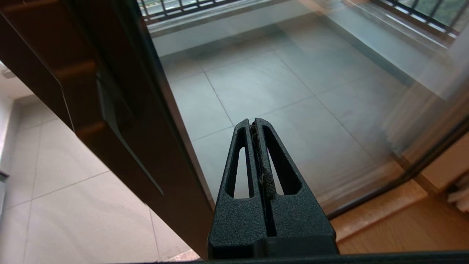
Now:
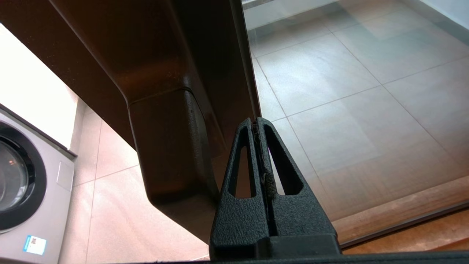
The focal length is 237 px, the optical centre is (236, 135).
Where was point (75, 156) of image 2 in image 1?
[6, 176]
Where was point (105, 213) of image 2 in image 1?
[44, 234]
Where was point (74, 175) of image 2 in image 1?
[5, 197]
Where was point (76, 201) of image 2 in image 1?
[6, 226]
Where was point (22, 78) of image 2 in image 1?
out of view
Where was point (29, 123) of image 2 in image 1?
out of view
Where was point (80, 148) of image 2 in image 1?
[13, 167]
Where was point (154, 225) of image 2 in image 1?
[101, 240]
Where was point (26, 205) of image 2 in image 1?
out of view
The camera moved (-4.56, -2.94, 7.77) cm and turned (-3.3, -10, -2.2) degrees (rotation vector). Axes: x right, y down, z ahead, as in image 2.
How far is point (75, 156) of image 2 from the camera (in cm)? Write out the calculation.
In image 1: (6, 176)
Lens distortion: small
Corrected for the turn = (6, 176) rotated by (3.3, 10, 2.2) degrees = (76, 151)
Shift in y = 151 - 156 = -5 px, too small to triangulate
Depth ≈ 141.4 cm
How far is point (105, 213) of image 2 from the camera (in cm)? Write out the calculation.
In image 1: (44, 234)
Lens distortion: small
Corrected for the turn = (44, 234) rotated by (3.3, 10, 2.2) degrees = (105, 203)
Shift in y = 203 - 213 = -10 px
Pixels from centre = 203 - 135 = 68 px
Depth = (focal length * move down - pixels from centre * move ahead) / shift = (237 * (-2.94) - 68 * 7.77) / (-10) = (-696.78 - 528.36) / (-10) = -1225.14 / (-10) = 122.5 cm
